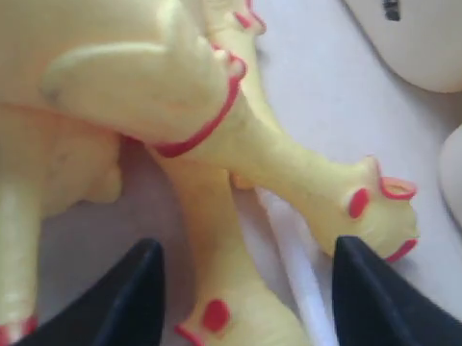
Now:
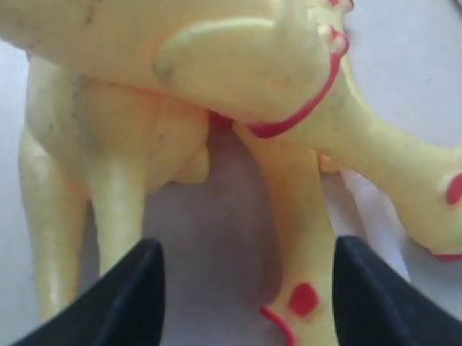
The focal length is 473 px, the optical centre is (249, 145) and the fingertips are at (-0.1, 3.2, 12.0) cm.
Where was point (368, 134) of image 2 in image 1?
[270, 153]
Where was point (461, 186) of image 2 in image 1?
[362, 201]
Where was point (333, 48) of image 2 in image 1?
[231, 72]
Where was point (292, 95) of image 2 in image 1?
[189, 117]
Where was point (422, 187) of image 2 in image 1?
[325, 202]
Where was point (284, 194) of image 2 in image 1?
[196, 212]
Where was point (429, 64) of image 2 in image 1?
[337, 87]
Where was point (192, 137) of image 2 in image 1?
[100, 157]
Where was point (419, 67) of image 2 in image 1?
[328, 89]
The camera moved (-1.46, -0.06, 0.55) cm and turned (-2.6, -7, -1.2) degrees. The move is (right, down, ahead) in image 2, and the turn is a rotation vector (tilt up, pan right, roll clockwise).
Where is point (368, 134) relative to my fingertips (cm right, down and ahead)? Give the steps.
In image 1: (270, 153)
Lens distortion: small
Corrected for the turn = (270, 153) rotated by (2.6, 7, 1.2) degrees = (329, 133)
Parallax in x = 329 - 368 = -39 px
Pixels from centre = 329 - 249 = 80 px
Depth = (focal length * move right - pixels from centre * move ahead) / parallax = (473 * (-1.46) - 80 * 0.55) / (-39) = (-690.58 - 44) / (-39) = -734.58 / (-39) = 18.8 cm
Right of the camera = (x - centre x) * depth / focal length = (368 - 249) * 18.8 / 473 = 4.7 cm
Down from the camera = (y - centre y) * depth / focal length = (134 - 145) * 18.8 / 473 = -0.4 cm
Offset = (right, down, depth) - fingertips = (4.7, -0.4, 18.8) - (-0.1, 3.2, 12.0) = (4.8, -3.6, 6.8) cm
Would closing now pinch that exact spot? no
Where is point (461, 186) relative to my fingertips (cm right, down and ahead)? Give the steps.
In image 1: (362, 201)
Lens distortion: small
Corrected for the turn = (362, 201) rotated by (2.6, 7, 1.2) degrees = (424, 184)
Parallax in x = 424 - 461 = -37 px
Pixels from centre = 424 - 249 = 175 px
Depth = (focal length * move right - pixels from centre * move ahead) / parallax = (473 * (-1.46) - 175 * 0.55) / (-37) = (-690.58 - 96.25) / (-37) = -786.83 / (-37) = 21.3 cm
Right of the camera ~ 9.4 cm
Down from the camera ~ 1.9 cm
Offset = (right, down, depth) - fingertips = (9.4, 1.9, 21.3) - (-0.1, 3.2, 12.0) = (9.5, -1.3, 9.3) cm
Would closing now pinch that exact spot? no
